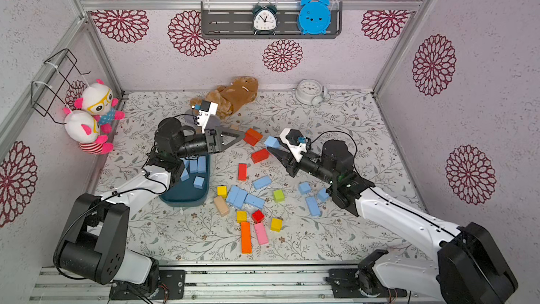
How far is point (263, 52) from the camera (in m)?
1.135
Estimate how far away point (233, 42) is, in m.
1.099
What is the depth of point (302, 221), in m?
0.872
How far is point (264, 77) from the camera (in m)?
1.236
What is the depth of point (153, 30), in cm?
104.7
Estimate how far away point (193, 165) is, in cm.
97.9
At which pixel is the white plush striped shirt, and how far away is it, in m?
(80, 126), 0.842 m
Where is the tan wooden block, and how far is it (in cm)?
(220, 203), 88.9 cm
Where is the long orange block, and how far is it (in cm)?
(246, 227), 85.8 cm
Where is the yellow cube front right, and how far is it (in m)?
(276, 224), 0.846 m
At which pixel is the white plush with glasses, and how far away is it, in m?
(97, 99), 0.948 m
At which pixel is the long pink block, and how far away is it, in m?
(261, 233), 0.845 m
